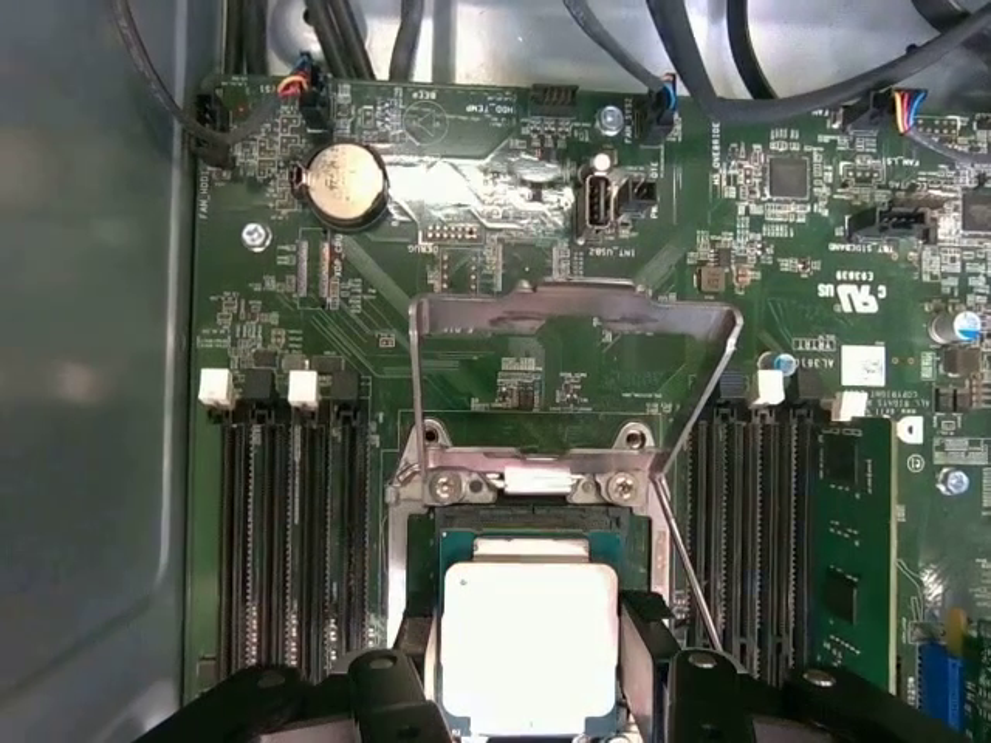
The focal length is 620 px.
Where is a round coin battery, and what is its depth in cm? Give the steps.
Location: (344, 184)
Edge pixels: (318, 150), (378, 221)
Apparent span = √((378 − 318)² + (221 − 150)²) = 93 px
Physical span ≈ 2.4 cm
Distance = focal length × physical span / apparent span = 620 × 2.4 / 93 = 16.0 cm
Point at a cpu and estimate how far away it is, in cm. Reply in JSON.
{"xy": [530, 635], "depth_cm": 15.0}
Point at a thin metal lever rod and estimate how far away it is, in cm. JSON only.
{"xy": [691, 575], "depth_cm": 16.8}
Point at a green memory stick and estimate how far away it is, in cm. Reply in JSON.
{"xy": [852, 559], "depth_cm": 15.1}
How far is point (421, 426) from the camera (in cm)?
16.2
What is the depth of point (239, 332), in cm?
16.3
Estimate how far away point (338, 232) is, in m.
0.165
